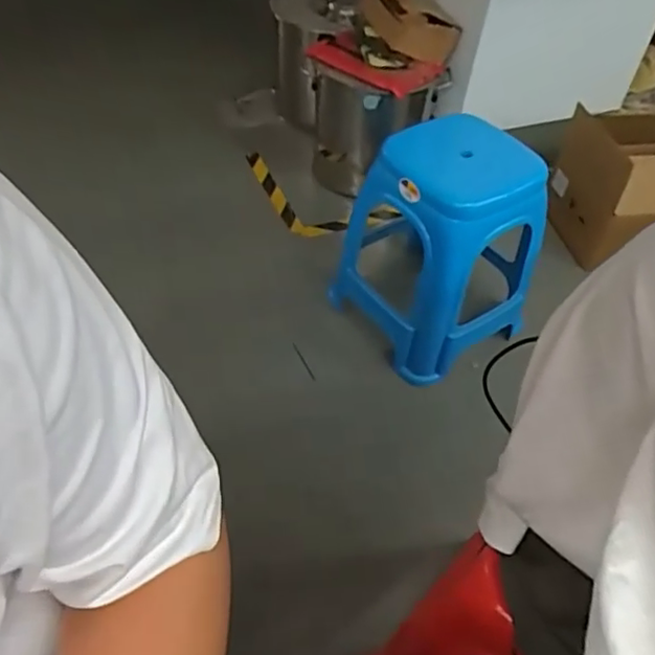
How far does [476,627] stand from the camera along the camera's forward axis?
705mm

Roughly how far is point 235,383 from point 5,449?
1.295 m

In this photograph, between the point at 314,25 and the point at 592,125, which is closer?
the point at 592,125

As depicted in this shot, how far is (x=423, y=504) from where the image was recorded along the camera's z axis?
1.241 metres

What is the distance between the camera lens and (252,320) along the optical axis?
65.35 inches

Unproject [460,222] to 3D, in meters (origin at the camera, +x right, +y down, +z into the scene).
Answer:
(0.252, -0.199, 1.168)

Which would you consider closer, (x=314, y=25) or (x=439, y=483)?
(x=439, y=483)

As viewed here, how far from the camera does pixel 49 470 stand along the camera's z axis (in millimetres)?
235

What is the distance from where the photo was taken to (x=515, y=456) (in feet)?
1.720

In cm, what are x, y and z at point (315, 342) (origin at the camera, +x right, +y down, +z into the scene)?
(-3.0, 3.8, 154.0)

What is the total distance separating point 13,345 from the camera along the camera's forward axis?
19.7 cm

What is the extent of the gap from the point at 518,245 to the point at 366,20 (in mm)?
820

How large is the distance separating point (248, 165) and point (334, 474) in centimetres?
114.2

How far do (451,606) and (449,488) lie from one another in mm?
503

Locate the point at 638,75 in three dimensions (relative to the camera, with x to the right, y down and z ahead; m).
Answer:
(1.031, -0.834, 2.046)

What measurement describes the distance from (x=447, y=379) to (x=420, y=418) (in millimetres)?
117

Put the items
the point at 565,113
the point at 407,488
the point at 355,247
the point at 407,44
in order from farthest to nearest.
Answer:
the point at 565,113 > the point at 407,44 > the point at 355,247 > the point at 407,488

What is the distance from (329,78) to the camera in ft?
5.646

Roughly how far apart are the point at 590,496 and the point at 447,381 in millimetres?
935

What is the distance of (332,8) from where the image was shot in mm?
1889

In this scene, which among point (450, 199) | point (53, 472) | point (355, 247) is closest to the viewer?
point (53, 472)

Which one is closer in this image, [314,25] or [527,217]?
[527,217]

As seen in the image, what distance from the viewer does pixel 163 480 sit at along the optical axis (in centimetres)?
30.7
